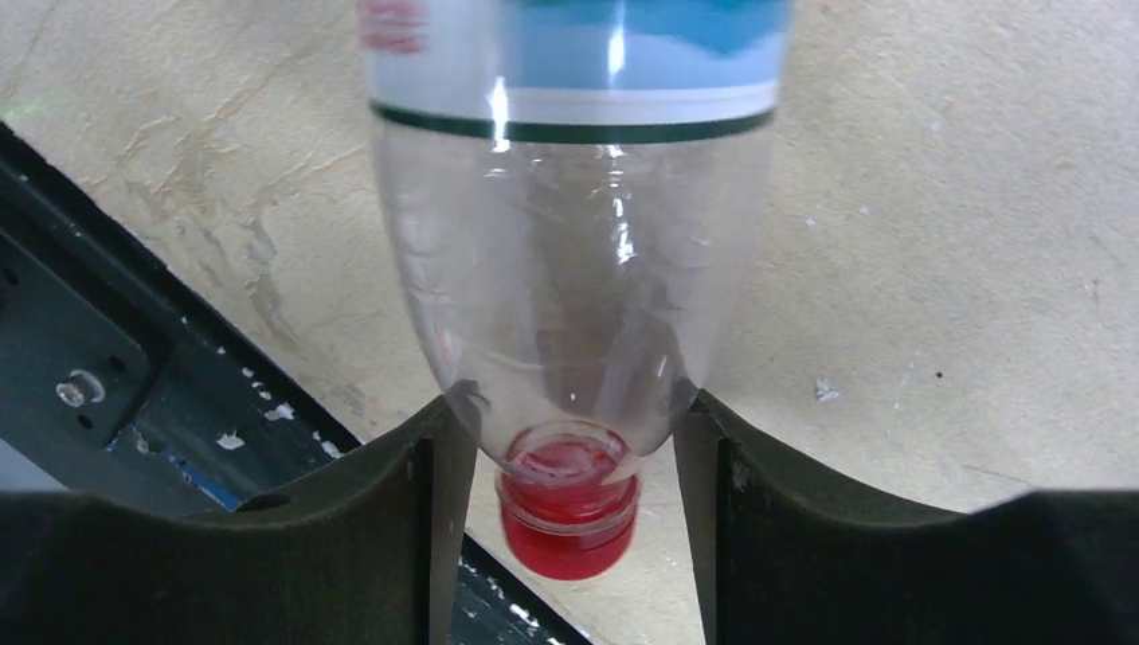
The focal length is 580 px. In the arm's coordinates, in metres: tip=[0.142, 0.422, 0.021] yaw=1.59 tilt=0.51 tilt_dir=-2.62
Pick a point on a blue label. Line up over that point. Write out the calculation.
Blue label: at (583, 43)
Where the gripper would land: (574, 392)
Error right in the image ≈ 0.002 m
Error up in the image ≈ 0.081 m
Image right, in the arm's axes = (cos(yaw), sin(yaw)) = (cos(1.59), sin(1.59)) = (-0.019, 1.000)
Image up, in the arm's axes = (-sin(yaw), cos(yaw)) = (-1.000, -0.019)
Move = error right × image right + error up × image up = 0.002 × (-0.019, 1.000) + 0.081 × (-1.000, -0.019) = (-0.081, 0.000) m
New position = tip + move = (0.142, 0.422) + (-0.081, 0.000) = (0.061, 0.422) m
Length of the move = √((-0.081)² + 0.000²) = 0.081 m
Lined up before the move (within 0.02 m)? 0.081 ≥ 0.02, so no
